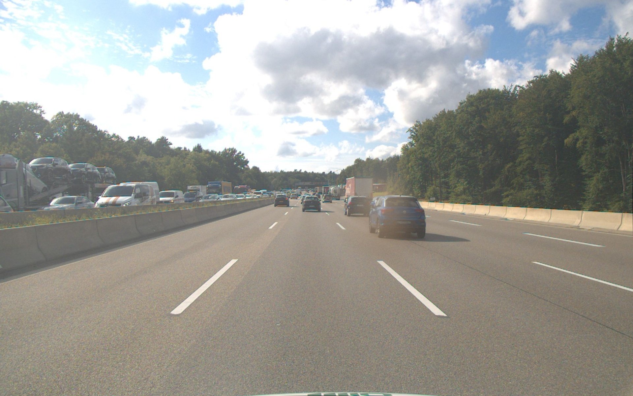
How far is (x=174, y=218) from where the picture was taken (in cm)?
2462

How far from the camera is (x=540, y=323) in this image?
648 cm

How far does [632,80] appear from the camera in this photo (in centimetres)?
6619

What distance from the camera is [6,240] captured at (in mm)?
10866

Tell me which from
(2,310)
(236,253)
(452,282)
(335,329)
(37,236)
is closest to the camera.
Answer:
(335,329)

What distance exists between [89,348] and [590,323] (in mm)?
5746

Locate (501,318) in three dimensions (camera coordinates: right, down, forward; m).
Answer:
(2.28, 1.50, 6.77)

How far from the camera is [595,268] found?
11.5 m

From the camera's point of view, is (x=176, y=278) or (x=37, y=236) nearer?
(x=176, y=278)

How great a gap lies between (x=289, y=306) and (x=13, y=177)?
2740 cm

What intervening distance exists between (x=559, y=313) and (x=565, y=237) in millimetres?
14553

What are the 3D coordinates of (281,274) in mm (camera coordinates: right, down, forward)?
(-782, 1482, 10378)

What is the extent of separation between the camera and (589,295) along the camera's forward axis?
8.34 meters

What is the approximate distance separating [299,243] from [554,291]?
9790 millimetres

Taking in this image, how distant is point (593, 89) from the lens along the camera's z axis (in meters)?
70.9

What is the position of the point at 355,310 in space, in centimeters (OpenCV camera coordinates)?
(46, 151, 733)

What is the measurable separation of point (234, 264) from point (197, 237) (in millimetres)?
7782

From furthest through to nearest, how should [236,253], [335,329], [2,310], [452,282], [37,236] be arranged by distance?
1. [236,253]
2. [37,236]
3. [452,282]
4. [2,310]
5. [335,329]

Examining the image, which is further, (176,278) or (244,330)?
(176,278)

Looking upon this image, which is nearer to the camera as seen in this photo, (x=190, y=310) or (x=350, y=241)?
(x=190, y=310)

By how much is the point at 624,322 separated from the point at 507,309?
140cm

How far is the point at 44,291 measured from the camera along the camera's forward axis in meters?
8.51

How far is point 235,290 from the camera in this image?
28.2 feet
